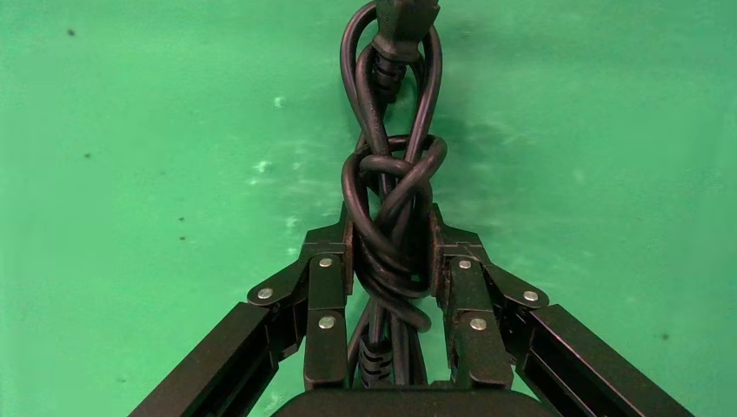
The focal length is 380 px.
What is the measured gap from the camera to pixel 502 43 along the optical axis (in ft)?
0.522

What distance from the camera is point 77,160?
18.4 centimetres

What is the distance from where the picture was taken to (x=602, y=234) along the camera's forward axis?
0.167 meters

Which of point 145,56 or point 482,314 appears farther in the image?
point 145,56

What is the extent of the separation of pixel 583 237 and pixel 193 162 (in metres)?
0.183

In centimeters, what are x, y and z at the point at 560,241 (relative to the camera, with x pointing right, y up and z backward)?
(8.6, -1.3, -16.9)

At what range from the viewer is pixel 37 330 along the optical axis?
0.661ft

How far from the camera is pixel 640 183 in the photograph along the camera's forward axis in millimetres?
163

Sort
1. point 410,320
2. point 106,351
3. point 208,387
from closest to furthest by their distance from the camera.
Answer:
point 208,387 < point 410,320 < point 106,351

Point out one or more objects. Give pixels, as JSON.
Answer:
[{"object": "power cord", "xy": [389, 217]}]

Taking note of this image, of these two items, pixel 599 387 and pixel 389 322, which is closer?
pixel 599 387

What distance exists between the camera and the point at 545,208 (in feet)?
0.551

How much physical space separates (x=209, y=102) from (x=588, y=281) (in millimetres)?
192

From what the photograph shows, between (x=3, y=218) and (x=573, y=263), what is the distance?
28.1 centimetres

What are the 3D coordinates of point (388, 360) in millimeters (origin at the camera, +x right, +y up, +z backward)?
(8, -61, -156)

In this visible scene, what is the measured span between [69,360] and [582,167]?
0.910 feet

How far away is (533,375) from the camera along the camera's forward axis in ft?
0.344

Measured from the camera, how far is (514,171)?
0.167 meters
